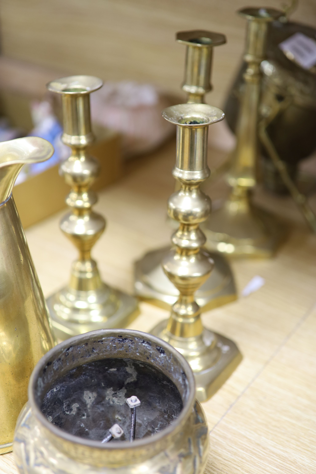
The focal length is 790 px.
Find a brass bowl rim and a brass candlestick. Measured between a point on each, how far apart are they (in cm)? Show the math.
Brass bowl rim: pixel (126, 442), depth ≈ 49.8 cm
Brass candlestick: pixel (191, 255), depth ≈ 67.6 cm
Difference across the image ≈ 12.5 cm
Depth difference = 67.6 − 49.8 = 17.8 cm
Distance = √(difference across the image² + depth difference²) = √(12.5² + 17.8²) = 21.8 cm
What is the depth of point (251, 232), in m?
0.91
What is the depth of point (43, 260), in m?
0.87
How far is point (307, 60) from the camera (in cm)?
83.6
